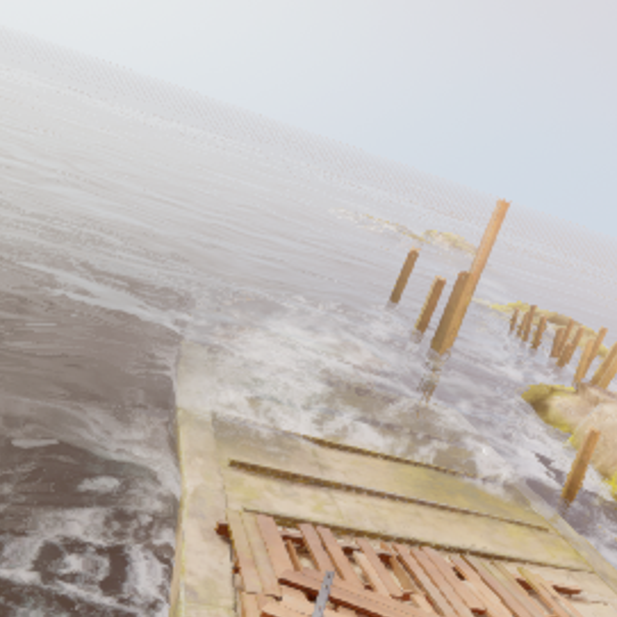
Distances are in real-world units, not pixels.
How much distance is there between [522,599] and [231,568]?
3762mm

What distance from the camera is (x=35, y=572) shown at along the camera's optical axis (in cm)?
901

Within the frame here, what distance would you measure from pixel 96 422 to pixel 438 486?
20.3 ft

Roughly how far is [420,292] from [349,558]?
2947cm

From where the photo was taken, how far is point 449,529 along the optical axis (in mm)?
11463

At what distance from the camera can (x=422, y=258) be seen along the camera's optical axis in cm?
5276

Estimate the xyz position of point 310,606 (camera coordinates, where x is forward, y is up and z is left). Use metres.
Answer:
(7.43, -2.95, -0.04)

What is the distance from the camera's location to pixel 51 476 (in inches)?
443

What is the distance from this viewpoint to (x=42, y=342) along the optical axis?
52.9 feet

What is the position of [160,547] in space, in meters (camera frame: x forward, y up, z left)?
(9.80, -3.09, 1.90)

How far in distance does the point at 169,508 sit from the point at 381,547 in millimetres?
3007

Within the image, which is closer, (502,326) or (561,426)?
(561,426)

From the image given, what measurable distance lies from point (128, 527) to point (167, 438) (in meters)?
2.84

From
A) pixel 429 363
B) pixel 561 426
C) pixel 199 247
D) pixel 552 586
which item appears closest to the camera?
pixel 552 586

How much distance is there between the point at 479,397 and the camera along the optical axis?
23008 mm

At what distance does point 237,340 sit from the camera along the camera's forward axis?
728 inches

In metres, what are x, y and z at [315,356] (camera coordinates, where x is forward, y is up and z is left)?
(19.60, -1.25, -0.23)

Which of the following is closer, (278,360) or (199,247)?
(278,360)

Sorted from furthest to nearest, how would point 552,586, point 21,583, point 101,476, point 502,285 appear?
point 502,285 → point 101,476 → point 552,586 → point 21,583

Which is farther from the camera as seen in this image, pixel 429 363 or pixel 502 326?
pixel 502 326

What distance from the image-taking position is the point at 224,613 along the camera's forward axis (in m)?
7.65

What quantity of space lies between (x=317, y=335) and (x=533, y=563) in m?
12.2

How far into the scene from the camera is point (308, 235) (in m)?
44.8
